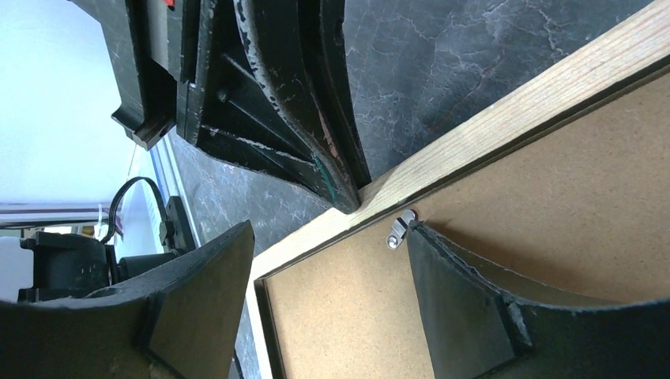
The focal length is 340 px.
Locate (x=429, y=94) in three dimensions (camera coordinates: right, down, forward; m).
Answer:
(0.045, -0.046, 0.161)

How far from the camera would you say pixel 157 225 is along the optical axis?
467mm

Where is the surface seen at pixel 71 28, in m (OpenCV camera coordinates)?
(-0.327, -0.203, 0.423)

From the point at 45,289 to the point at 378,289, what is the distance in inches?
10.37

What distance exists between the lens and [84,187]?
0.603 m

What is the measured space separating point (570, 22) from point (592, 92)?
38 millimetres

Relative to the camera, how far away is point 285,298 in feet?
0.751

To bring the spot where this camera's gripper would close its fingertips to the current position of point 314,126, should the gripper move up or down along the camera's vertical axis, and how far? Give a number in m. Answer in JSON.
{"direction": "up", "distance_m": 0.039}

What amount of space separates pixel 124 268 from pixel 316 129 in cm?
30.4

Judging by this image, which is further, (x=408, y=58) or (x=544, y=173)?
(x=408, y=58)

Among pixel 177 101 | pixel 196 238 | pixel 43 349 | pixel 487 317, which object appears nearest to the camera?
pixel 43 349

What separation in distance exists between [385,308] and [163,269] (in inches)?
4.27

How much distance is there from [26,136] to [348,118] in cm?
58.0

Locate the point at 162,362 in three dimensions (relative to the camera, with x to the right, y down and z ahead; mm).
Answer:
(-35, 36, 70)

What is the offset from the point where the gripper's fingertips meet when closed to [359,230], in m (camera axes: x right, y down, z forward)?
(0.016, 0.004, 0.031)

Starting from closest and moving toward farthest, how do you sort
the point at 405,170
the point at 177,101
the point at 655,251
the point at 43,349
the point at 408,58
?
the point at 43,349 < the point at 655,251 < the point at 177,101 < the point at 405,170 < the point at 408,58

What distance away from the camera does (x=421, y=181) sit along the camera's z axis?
0.461 ft

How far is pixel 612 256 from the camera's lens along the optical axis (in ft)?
0.336

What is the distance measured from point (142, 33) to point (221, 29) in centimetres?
2.4

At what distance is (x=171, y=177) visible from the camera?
44.3cm

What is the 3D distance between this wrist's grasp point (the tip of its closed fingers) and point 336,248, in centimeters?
4.5

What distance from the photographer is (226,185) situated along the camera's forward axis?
0.323m

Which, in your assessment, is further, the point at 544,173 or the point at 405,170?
the point at 405,170

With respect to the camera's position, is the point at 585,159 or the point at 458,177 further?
the point at 458,177

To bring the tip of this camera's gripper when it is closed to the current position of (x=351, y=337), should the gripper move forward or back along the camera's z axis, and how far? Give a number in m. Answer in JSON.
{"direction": "forward", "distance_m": 0.033}

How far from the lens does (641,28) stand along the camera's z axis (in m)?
0.091

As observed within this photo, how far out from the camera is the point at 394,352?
0.161 meters
